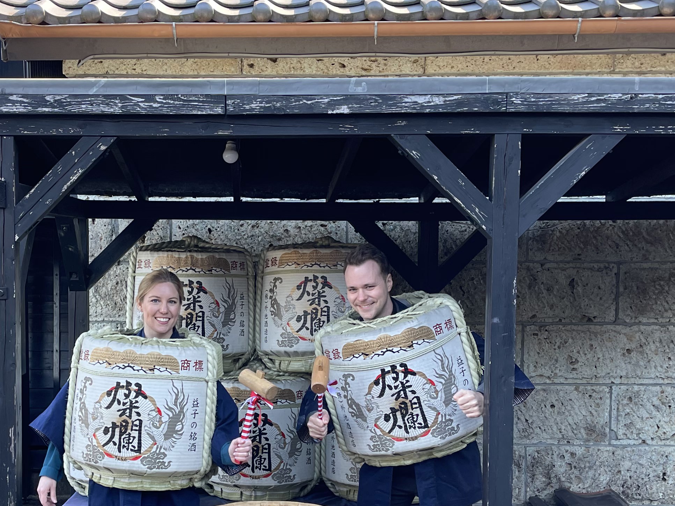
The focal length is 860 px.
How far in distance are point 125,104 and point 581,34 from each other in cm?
259

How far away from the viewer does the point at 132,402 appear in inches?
141

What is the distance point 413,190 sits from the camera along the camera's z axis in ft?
17.0

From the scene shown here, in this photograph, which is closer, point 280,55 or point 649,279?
point 280,55

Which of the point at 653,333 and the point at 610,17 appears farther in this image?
the point at 653,333

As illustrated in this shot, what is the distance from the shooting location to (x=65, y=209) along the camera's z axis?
4.77 metres

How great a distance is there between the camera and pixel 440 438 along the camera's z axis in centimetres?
370

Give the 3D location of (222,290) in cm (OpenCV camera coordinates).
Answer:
(-66, 22, 488)

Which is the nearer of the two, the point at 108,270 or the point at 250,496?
the point at 250,496

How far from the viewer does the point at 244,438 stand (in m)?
3.54

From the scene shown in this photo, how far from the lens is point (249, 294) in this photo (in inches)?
197

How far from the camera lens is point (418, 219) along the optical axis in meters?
5.26

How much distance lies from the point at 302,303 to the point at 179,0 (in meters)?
1.72

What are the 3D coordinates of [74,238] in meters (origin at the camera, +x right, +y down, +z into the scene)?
(-1.67, -0.09, 5.33)

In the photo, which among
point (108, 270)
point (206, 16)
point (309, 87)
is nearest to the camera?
point (309, 87)

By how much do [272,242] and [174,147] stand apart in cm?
160

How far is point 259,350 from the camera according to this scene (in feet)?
16.0

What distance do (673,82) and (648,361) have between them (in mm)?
2742

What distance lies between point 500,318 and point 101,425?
1.72 metres

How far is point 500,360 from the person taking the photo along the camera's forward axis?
345 centimetres

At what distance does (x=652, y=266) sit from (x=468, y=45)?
1995 millimetres

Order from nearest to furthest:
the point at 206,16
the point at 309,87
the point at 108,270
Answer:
the point at 309,87 → the point at 206,16 → the point at 108,270

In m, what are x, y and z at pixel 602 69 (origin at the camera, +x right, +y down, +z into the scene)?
(1.46, -1.01, 5.09)
